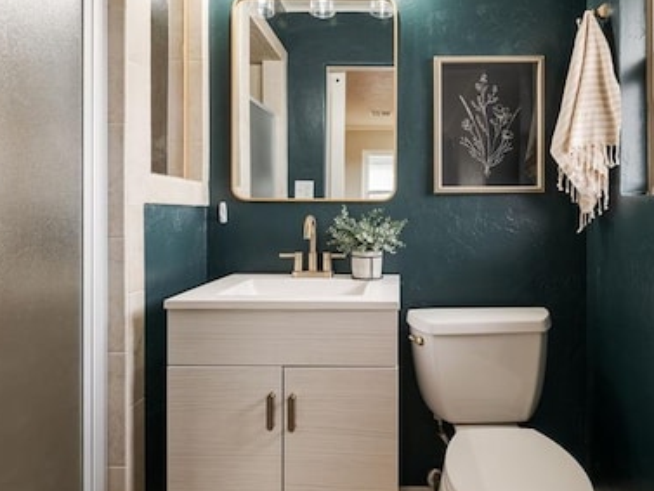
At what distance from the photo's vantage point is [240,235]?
81.8 inches

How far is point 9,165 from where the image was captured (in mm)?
1163

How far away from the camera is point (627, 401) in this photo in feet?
5.12

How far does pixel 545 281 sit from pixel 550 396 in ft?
1.38

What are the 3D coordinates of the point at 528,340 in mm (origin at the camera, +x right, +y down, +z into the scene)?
(641, 302, 1665)

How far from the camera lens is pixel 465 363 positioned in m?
1.68

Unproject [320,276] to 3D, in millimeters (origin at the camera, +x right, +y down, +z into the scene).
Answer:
(-17, 110, 1991)

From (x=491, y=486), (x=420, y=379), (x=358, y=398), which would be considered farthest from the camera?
(x=420, y=379)

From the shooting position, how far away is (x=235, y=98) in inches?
79.7

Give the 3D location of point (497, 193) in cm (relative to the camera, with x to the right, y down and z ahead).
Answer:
(63, -19, 191)

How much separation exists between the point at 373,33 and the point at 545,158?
778 mm

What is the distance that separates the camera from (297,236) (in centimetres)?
205

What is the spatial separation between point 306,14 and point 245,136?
1.64 feet

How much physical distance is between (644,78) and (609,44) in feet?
0.55

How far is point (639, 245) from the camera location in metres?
1.45

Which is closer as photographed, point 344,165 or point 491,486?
point 491,486

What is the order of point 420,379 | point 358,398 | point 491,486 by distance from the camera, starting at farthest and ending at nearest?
1. point 420,379
2. point 358,398
3. point 491,486

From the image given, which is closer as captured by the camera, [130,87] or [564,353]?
[130,87]

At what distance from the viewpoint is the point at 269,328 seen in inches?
59.5

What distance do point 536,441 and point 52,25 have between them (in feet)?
5.21

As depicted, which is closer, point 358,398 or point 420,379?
point 358,398

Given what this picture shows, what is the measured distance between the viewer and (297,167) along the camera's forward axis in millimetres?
2020

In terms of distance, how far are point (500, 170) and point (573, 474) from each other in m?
1.03
